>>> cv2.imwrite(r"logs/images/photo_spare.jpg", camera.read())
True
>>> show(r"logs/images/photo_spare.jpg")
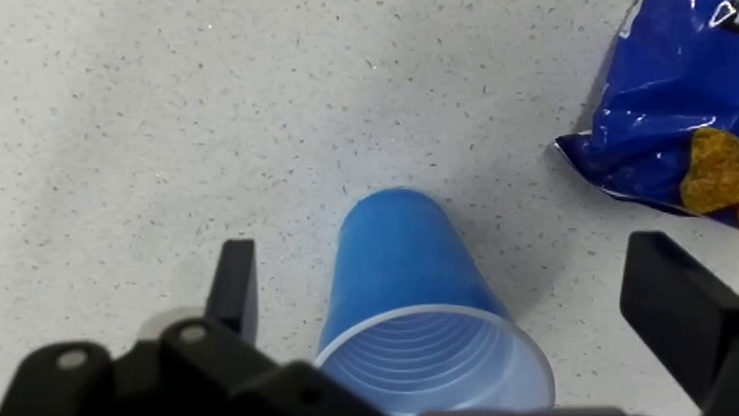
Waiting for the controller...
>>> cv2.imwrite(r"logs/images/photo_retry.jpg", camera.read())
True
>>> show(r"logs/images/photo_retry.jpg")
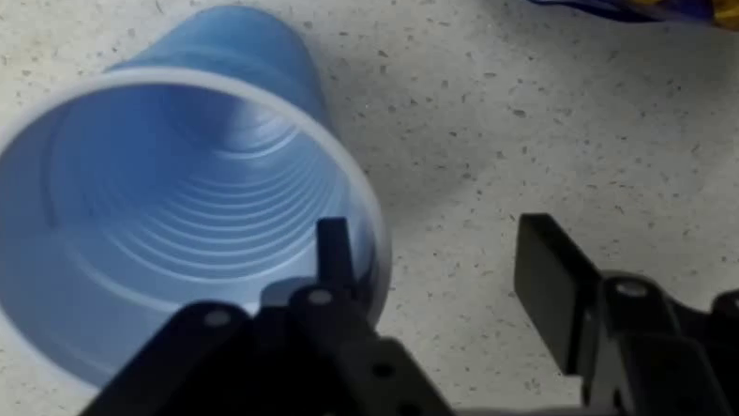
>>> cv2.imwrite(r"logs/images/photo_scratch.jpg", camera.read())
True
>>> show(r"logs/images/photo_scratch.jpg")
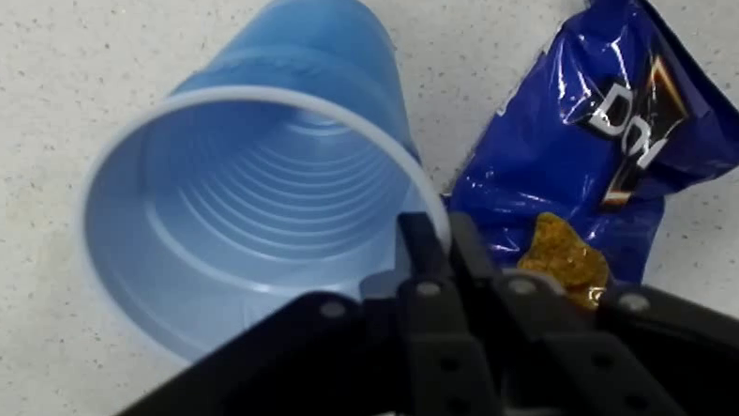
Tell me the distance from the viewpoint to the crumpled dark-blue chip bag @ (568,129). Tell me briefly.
It's 11.7in away.
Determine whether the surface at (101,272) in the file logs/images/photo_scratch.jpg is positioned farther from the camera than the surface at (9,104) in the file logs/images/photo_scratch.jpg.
Nope
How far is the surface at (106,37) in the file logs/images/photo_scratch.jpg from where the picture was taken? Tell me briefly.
I'd say 12.3in.
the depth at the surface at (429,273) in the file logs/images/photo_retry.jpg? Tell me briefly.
I'd estimate 11.7in.
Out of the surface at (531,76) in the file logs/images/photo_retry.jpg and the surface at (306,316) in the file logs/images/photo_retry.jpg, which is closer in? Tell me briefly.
The surface at (306,316) in the file logs/images/photo_retry.jpg is nearer.
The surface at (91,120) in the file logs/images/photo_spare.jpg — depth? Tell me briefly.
Estimated at 12.3in.
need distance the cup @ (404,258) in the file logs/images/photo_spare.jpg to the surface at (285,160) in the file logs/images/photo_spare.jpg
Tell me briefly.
That's roughly 3.5in.
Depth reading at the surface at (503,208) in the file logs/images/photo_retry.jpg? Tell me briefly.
Its depth is about 11.1in.
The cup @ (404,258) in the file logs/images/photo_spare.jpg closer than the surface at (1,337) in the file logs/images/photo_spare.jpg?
Yep
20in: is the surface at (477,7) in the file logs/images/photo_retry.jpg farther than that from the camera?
Nope
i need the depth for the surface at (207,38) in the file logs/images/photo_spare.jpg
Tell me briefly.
About 11.8in.
